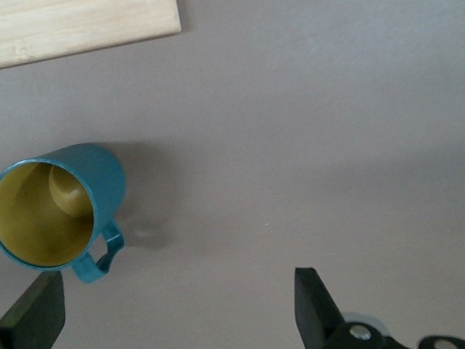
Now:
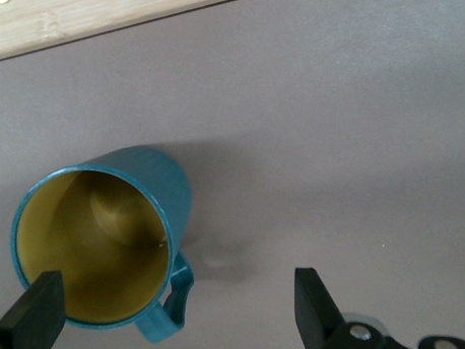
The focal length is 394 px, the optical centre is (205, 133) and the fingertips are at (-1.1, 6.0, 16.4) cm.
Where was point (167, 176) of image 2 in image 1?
[104, 168]
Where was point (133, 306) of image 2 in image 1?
[70, 256]
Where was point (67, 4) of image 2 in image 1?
[34, 34]
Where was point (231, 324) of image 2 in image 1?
[152, 278]
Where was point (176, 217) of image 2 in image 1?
[109, 199]
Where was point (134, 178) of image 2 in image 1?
[76, 170]
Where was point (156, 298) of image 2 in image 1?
[86, 250]
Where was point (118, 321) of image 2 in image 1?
[58, 265]
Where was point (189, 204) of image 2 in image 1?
[123, 188]
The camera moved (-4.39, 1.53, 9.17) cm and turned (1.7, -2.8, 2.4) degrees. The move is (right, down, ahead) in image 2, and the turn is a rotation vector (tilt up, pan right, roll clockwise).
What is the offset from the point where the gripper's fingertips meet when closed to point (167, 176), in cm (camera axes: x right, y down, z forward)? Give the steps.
In image 1: (104, 168)
Lens distortion: small
Without the rotation = (104, 168) rotated by (-1.7, 2.8, -2.4) degrees = (126, 183)
Disparity in x = 126 - 167 = -41 px
Pixels from centre = 126 - 205 = -79 px
Depth = (focal length * move right - pixels from centre * move ahead) / disparity = (394 * (-4.39) - (-79) * 9.17) / (-41) = (-1729.66 - (-724.43)) / (-41) = -1005.23 / (-41) = 24.5 cm
Right of the camera = (x - centre x) * depth / focal length = (167 - 205) * 24.5 / 394 = -2.4 cm
Down from the camera = (y - centre y) * depth / focal length = (176 - 133) * 24.5 / 394 = 2.7 cm
Offset = (right, down, depth) - fingertips = (-2.4, 2.7, 24.5) - (-1.1, 6.0, 16.4) = (-1.3, -3.3, 8.1) cm
Is that point where the fingertips would close? no
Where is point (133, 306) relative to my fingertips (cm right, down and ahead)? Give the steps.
In image 1: (70, 256)
Lens distortion: small
Without the rotation = (70, 256) rotated by (-1.7, 2.8, -2.4) degrees = (95, 272)
Disparity in x = 95 - 133 = -38 px
Pixels from centre = 95 - 205 = -110 px
Depth = (focal length * move right - pixels from centre * move ahead) / disparity = (394 * (-4.39) - (-110) * 9.17) / (-38) = (-1729.66 - (-1008.7)) / (-38) = -720.96 / (-38) = 19.0 cm
Right of the camera = (x - centre x) * depth / focal length = (133 - 205) * 19.0 / 394 = -3.5 cm
Down from the camera = (y - centre y) * depth / focal length = (306 - 133) * 19.0 / 394 = 8.3 cm
Offset = (right, down, depth) - fingertips = (-3.5, 8.3, 19.0) - (-1.1, 6.0, 16.4) = (-2.4, 2.3, 2.6) cm
Is that point where the fingertips would close? no
